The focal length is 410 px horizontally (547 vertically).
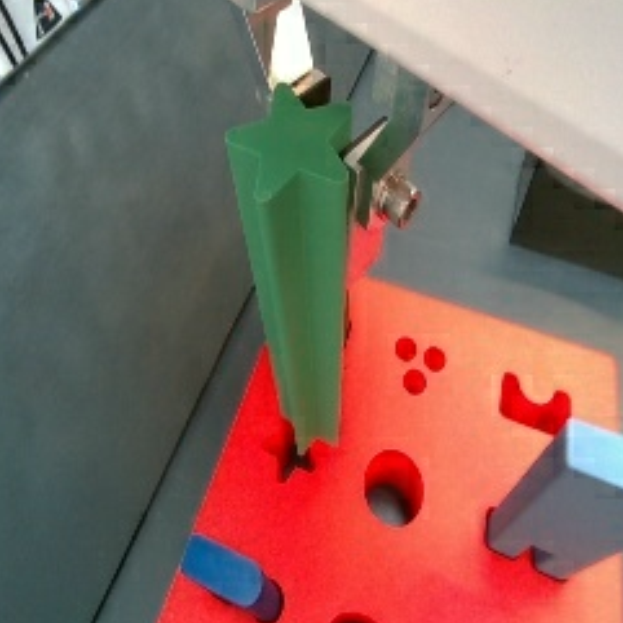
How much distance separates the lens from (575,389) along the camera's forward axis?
26.6 centimetres

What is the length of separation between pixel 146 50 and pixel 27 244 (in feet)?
0.518

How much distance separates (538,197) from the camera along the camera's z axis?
347 mm

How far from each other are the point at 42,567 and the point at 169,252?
0.611ft

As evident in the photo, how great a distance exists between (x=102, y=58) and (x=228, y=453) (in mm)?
250

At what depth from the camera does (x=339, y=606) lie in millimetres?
220

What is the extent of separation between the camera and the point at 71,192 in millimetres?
284

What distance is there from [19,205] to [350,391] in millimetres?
242

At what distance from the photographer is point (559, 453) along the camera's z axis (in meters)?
0.157

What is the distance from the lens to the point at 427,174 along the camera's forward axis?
0.437m

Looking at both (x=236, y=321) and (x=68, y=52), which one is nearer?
(x=68, y=52)

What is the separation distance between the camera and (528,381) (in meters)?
0.271

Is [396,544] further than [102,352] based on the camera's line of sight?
No

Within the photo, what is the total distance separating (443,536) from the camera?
23.2 cm

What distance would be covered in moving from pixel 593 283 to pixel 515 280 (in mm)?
65

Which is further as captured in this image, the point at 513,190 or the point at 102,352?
the point at 513,190

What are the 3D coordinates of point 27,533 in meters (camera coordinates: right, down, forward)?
(-0.179, 0.105, 0.246)

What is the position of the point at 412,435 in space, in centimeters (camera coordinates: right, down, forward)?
(6.4, 5.9, 26.0)

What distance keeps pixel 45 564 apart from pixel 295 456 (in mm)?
170

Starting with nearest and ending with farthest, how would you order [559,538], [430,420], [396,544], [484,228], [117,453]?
1. [559,538]
2. [396,544]
3. [430,420]
4. [117,453]
5. [484,228]

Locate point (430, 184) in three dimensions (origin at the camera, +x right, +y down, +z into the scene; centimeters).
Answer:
(12.4, -10.0, 42.9)

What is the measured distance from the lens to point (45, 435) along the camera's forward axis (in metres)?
0.258

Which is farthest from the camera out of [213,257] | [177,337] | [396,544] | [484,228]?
[484,228]
